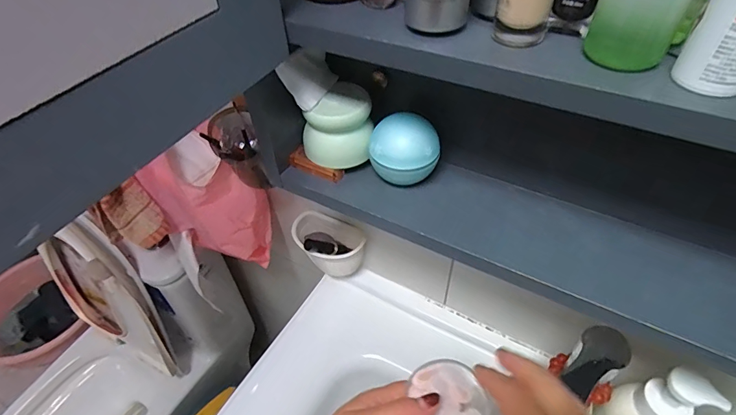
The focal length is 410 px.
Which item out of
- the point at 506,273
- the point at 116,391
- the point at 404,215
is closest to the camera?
the point at 506,273

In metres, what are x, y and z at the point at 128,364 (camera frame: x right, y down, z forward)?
(-0.694, 0.456, 1.187)

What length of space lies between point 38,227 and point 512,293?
0.596 m

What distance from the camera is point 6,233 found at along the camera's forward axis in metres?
0.191

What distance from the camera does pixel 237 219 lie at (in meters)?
0.658

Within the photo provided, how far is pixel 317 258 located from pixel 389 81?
0.318m

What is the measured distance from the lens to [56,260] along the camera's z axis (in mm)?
936

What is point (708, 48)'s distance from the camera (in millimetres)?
212

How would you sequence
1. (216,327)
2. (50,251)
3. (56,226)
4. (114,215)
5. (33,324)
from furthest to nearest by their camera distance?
1. (33,324)
2. (216,327)
3. (50,251)
4. (114,215)
5. (56,226)

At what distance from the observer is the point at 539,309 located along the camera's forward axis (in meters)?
0.625

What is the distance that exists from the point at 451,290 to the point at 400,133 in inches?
14.38

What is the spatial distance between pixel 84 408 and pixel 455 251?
125.8 centimetres

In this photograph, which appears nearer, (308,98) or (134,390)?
(308,98)

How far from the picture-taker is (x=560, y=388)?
0.261 m

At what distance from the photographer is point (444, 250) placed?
0.365m

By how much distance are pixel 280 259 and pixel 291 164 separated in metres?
0.542

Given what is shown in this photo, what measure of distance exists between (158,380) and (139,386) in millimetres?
50

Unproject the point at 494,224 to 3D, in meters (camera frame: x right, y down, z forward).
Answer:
(0.116, 0.016, 0.376)

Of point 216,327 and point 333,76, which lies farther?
point 216,327

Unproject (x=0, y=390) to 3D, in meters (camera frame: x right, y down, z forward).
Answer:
(-1.411, 0.700, 1.571)

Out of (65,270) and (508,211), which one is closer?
(508,211)

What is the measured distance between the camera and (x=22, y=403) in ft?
3.428

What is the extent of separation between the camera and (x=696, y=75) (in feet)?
0.724
